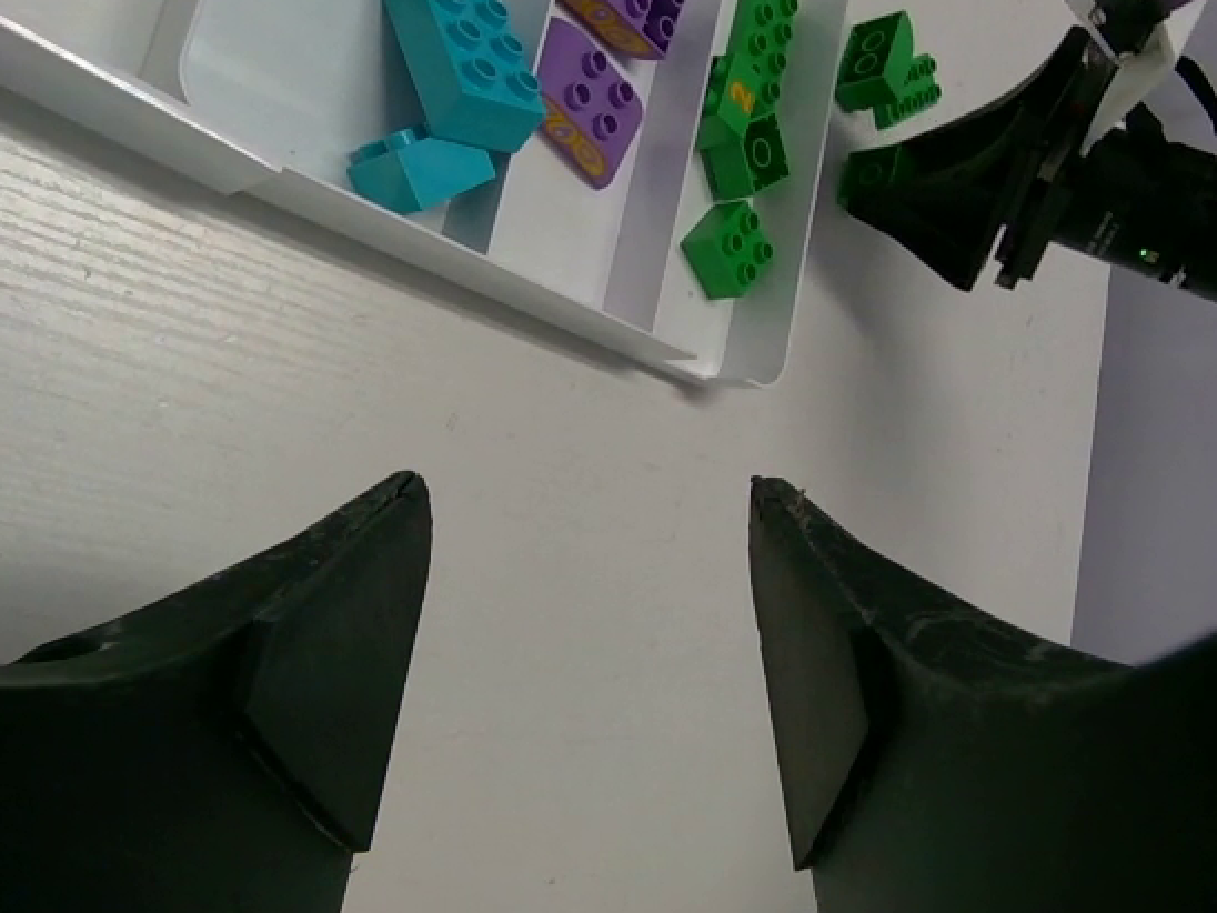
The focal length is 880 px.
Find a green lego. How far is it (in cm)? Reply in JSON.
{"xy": [727, 249], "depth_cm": 37.9}
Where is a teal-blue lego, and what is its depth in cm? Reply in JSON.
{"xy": [480, 89], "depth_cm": 25.7}
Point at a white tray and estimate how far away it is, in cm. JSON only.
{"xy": [232, 61], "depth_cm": 25.2}
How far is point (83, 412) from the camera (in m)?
0.23
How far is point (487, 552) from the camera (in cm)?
32.4
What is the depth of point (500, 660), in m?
0.33
